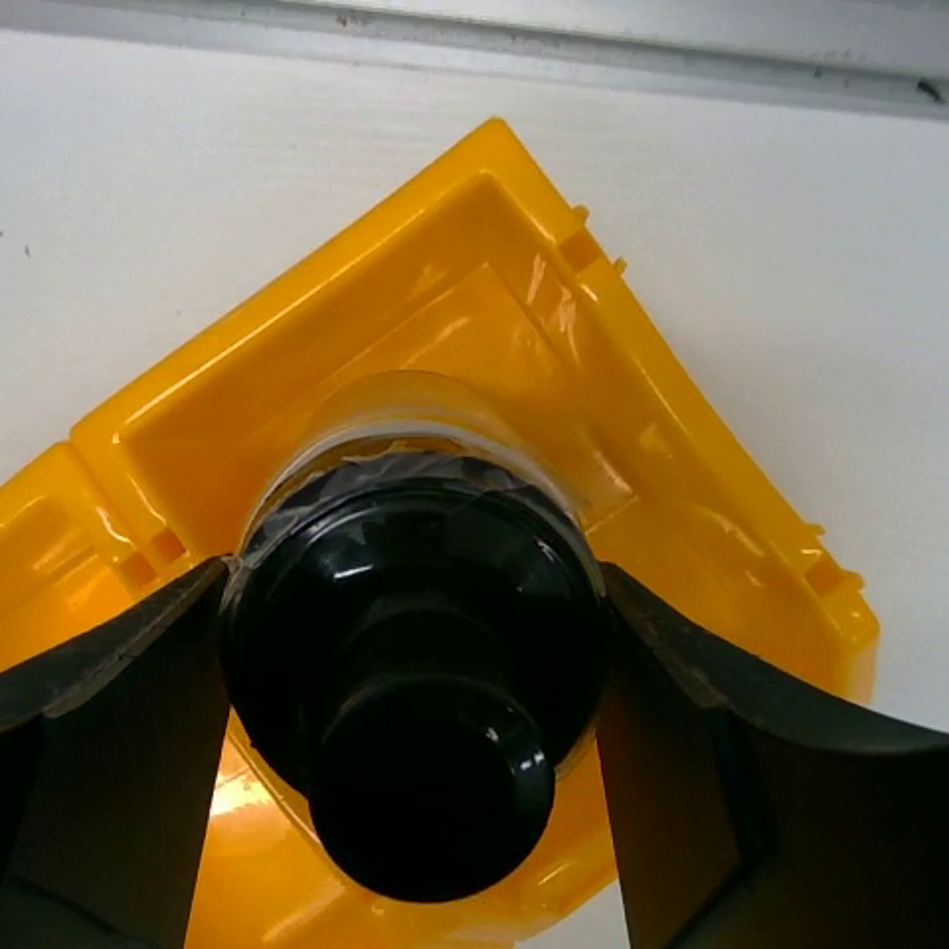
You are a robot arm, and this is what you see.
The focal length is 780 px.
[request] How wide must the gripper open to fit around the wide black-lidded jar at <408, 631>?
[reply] 5.4 cm
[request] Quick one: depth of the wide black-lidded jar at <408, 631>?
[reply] 9.6 cm
